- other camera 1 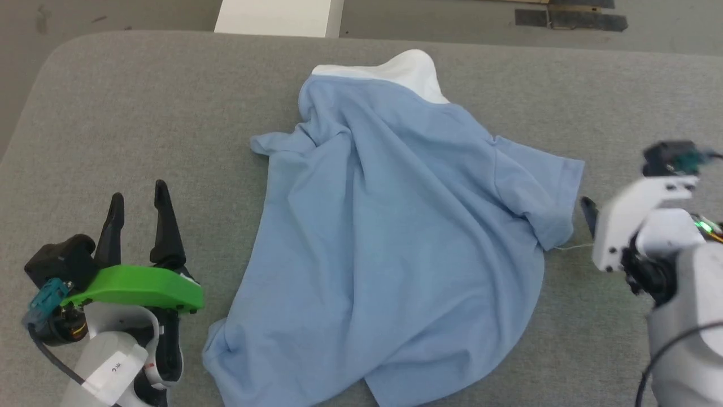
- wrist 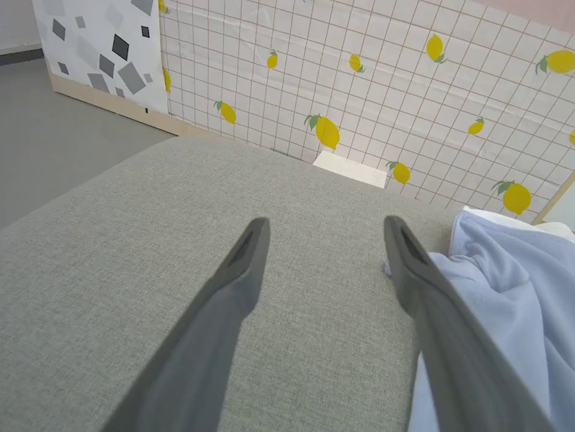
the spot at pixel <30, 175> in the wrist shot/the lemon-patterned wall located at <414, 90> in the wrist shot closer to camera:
The lemon-patterned wall located at <414, 90> in the wrist shot
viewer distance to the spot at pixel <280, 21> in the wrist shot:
0.743 m
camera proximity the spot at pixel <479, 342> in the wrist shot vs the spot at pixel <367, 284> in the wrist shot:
The spot at pixel <479, 342> in the wrist shot
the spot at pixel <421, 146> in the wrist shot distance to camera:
0.793 m
